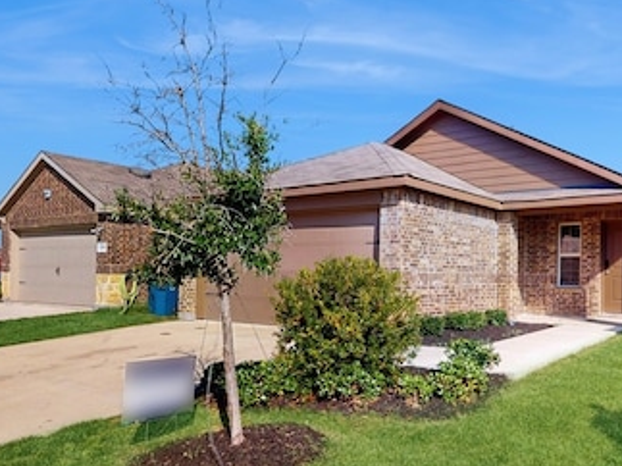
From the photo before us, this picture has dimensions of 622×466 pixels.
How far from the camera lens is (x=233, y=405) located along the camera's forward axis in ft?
16.0

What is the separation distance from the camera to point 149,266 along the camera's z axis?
475 cm

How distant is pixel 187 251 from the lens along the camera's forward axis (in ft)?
15.1

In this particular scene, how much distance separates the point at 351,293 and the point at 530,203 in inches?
343

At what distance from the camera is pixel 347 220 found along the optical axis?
12214 mm

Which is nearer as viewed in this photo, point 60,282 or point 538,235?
point 538,235

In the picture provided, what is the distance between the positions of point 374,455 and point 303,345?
1.99 m

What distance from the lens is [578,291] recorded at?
14414 millimetres

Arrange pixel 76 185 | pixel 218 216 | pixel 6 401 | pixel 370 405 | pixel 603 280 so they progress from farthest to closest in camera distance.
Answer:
pixel 76 185, pixel 603 280, pixel 6 401, pixel 370 405, pixel 218 216

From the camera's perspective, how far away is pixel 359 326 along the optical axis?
6.38 meters

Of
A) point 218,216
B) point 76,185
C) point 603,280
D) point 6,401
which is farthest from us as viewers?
point 76,185

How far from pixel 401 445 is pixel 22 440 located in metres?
3.67

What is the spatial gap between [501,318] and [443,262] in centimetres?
214

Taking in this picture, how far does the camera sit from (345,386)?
6.26m

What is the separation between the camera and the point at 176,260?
4736 mm

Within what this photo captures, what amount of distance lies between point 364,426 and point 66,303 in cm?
1720

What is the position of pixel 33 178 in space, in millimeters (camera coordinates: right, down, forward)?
(-9975, -1917, 21881)

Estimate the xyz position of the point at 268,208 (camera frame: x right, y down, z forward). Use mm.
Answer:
(-346, -191, 4936)

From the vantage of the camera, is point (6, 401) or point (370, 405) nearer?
point (370, 405)

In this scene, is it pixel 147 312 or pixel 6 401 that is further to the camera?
pixel 147 312

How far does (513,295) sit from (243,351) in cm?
779

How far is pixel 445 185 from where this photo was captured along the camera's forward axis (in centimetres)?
1229

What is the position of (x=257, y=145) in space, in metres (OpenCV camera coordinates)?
(-0.43, -0.70, 4.83)
